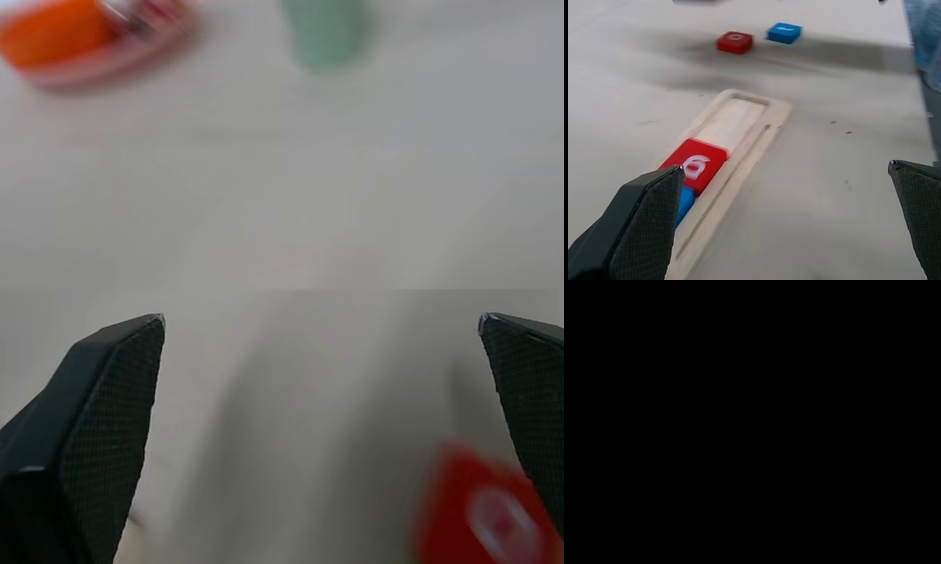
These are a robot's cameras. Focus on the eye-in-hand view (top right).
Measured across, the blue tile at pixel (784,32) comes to 3.6 cm.
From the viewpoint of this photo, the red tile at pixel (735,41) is 30.5 cm away.
